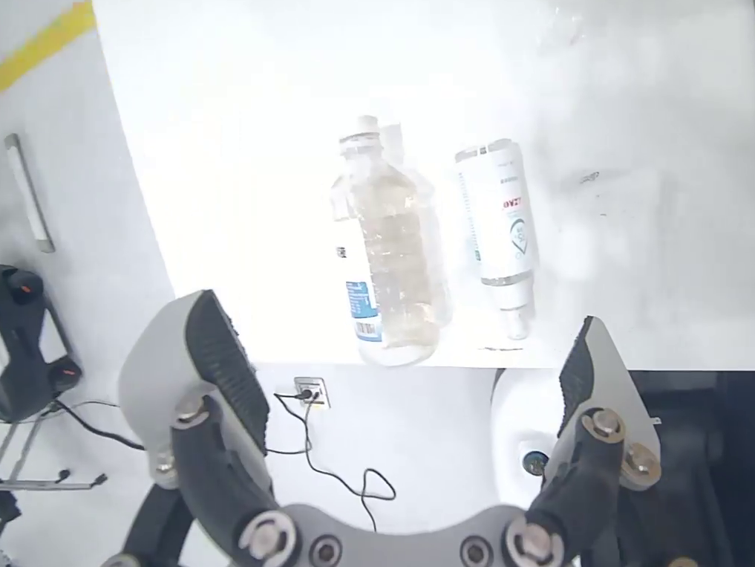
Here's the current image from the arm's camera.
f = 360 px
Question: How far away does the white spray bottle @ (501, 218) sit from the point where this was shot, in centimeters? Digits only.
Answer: 23.5

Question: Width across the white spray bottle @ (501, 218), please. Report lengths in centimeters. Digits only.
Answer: 4.2

